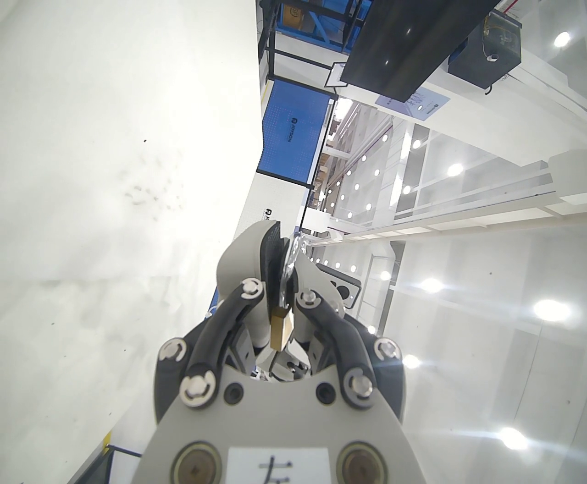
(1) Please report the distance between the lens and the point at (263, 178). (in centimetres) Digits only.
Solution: 334.7
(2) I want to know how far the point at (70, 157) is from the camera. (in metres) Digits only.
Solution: 0.107
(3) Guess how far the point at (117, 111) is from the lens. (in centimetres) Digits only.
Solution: 12.5
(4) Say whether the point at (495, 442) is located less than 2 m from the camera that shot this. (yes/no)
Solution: no
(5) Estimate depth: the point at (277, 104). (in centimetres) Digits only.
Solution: 333.2
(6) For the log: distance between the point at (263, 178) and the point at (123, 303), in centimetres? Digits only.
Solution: 331.1
